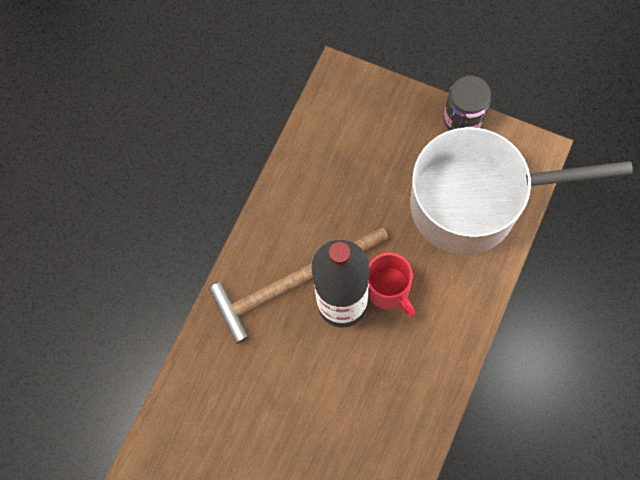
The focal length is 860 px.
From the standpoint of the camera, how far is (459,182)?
159.5 centimetres

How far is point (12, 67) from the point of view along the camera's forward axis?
248.9 centimetres

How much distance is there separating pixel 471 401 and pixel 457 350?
0.693 m

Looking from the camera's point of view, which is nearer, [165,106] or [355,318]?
[355,318]

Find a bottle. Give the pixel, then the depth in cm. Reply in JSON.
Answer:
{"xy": [341, 282], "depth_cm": 128.3}

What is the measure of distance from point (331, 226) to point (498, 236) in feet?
0.990

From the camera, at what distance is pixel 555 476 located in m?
2.087

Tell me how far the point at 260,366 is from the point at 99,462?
0.837m

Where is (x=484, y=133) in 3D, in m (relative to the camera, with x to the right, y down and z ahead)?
(0.288, -0.186, 1.512)

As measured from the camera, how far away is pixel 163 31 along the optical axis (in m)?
2.507

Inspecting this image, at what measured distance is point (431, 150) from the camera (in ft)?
5.034

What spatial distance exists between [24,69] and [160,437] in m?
1.427

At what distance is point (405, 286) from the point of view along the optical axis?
5.046ft

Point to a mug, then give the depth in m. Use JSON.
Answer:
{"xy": [390, 282], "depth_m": 1.541}

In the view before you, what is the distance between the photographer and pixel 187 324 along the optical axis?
5.039ft

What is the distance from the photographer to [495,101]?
239.8 cm

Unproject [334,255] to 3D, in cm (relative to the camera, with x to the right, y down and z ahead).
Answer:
(2.1, 2.2, 124.0)

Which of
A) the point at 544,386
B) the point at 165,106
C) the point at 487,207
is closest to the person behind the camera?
the point at 487,207

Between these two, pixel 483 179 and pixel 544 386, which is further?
pixel 544 386
